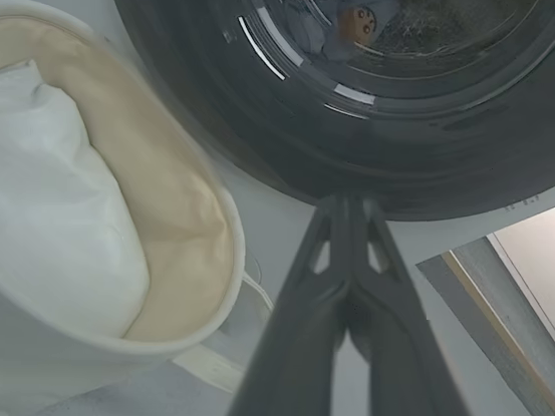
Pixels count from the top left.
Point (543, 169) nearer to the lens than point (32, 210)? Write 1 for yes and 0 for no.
1
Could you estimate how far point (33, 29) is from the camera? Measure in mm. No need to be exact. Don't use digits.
four hundred seventy-five millimetres
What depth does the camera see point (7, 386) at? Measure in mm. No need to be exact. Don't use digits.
four hundred fifty-six millimetres
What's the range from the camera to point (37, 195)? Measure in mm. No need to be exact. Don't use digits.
five hundred fifteen millimetres
